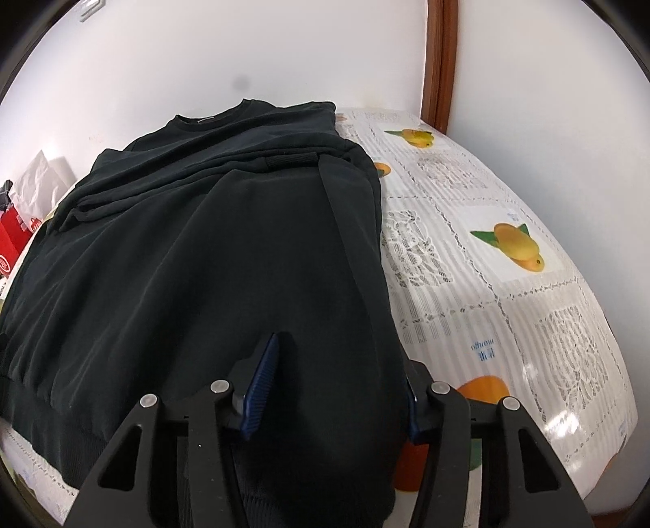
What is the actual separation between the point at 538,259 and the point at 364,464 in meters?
0.206

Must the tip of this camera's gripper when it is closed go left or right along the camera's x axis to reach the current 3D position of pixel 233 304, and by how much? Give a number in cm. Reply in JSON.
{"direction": "left", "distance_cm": 5.3}

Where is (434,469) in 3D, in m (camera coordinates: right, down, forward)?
(0.026, 0.048, 0.044)

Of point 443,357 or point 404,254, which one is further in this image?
point 404,254

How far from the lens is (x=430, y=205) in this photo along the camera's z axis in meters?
0.205

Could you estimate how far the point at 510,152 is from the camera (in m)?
0.290

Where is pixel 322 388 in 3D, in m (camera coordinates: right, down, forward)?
(-0.002, 0.050, 0.102)

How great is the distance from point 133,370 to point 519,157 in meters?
0.497

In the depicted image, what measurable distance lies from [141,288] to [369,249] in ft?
0.499

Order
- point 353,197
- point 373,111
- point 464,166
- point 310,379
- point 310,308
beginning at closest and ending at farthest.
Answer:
point 310,379 < point 310,308 < point 353,197 < point 464,166 < point 373,111

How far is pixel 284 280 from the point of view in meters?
0.141

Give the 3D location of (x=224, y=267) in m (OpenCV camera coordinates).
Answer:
(-0.065, -0.004, 0.148)

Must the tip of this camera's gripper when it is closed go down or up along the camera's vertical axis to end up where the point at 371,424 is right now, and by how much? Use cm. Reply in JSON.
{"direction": "down", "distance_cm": 2.5}

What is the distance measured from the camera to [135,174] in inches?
9.67

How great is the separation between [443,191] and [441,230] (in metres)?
0.065

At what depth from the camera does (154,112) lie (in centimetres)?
37.9

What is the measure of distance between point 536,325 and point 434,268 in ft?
0.286

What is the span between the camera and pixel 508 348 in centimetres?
11.8

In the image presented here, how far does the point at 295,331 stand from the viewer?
12.1 centimetres

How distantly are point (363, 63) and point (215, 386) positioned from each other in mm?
564

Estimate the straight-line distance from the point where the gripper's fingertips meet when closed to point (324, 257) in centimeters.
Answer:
5.1

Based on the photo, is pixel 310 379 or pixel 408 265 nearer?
pixel 310 379

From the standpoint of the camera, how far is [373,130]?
337 mm

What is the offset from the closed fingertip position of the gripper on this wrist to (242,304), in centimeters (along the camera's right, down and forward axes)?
(-4.8, -2.0, 0.2)

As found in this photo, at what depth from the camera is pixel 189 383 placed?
105 millimetres

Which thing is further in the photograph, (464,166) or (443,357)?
(464,166)

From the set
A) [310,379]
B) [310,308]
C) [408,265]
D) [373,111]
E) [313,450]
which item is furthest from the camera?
[373,111]
